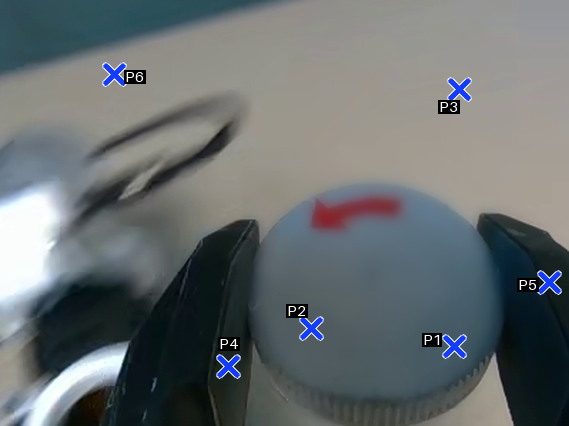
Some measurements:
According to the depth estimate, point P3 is 524 mm from the camera.
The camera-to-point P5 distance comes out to 91 mm.
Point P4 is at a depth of 92 mm.
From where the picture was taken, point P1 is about 99 mm away.
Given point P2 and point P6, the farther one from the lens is point P6.
